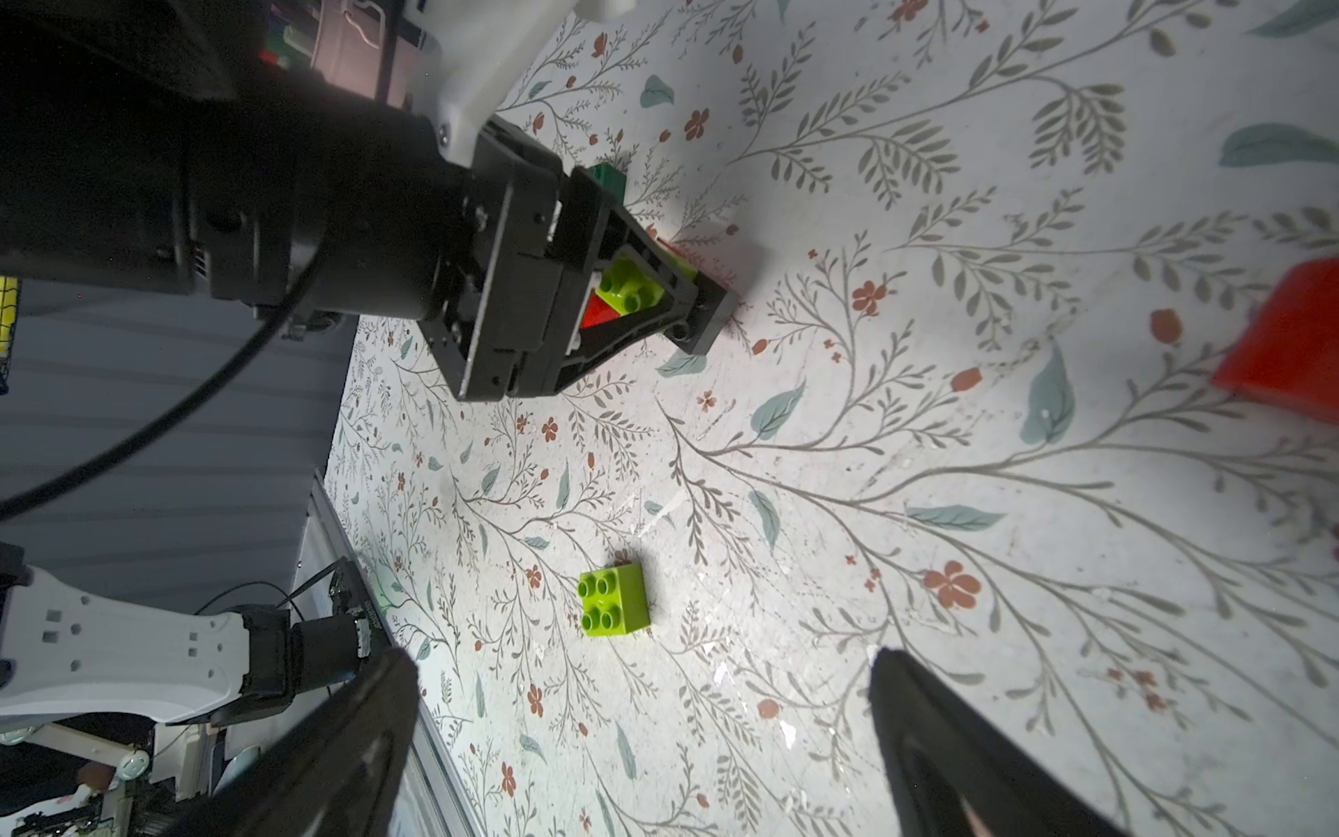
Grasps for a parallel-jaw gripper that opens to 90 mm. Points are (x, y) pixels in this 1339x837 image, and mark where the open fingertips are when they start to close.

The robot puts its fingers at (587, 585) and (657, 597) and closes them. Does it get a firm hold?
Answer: Yes

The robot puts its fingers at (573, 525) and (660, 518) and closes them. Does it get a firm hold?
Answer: No

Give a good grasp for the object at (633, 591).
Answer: [[597, 532], [642, 675]]

